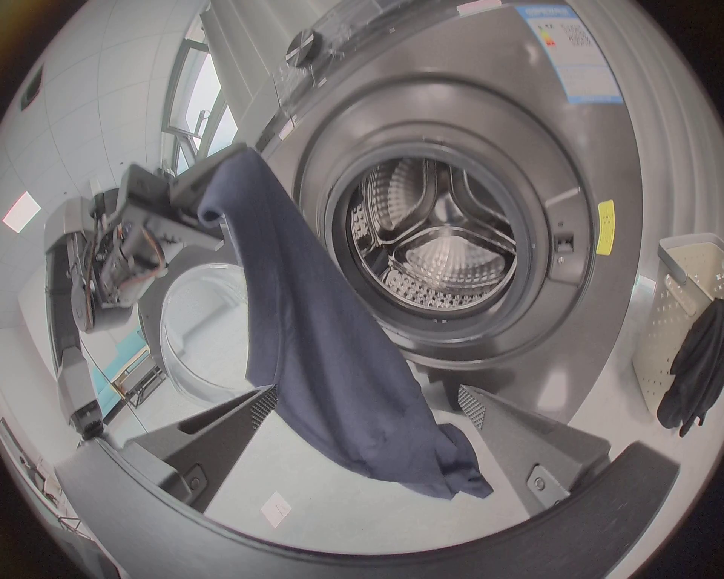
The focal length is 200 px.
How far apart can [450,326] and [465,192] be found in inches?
12.30

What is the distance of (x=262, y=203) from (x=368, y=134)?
171 mm

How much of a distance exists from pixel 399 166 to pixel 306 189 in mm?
308

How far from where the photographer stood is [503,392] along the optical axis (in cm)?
30.0

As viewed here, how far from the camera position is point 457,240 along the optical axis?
49.1cm

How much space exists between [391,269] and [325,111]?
497mm

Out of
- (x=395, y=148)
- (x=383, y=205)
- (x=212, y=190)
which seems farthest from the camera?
(x=383, y=205)

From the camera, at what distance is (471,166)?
16.0 cm

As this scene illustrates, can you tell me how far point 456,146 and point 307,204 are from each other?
0.250 m

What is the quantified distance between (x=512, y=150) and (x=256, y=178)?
0.734 ft

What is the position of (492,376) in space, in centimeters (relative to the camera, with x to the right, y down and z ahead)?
(23.1, 15.6, 29.3)

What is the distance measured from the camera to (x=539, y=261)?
0.560 ft

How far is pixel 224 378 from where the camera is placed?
1.156ft

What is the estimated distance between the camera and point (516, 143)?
12.6 cm

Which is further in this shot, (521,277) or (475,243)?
(475,243)

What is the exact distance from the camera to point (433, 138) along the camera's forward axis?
16.6cm

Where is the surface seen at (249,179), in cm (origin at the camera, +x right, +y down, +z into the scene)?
(-7.7, -7.4, 11.1)

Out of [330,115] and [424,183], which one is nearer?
[330,115]

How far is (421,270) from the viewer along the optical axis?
0.604m

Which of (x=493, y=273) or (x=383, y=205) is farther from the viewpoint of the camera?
(x=383, y=205)

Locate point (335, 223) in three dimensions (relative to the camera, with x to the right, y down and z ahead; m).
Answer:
(-0.045, -0.111, 0.319)

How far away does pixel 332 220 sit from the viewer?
0.305 metres

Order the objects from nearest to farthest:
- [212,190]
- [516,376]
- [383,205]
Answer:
1. [212,190]
2. [516,376]
3. [383,205]
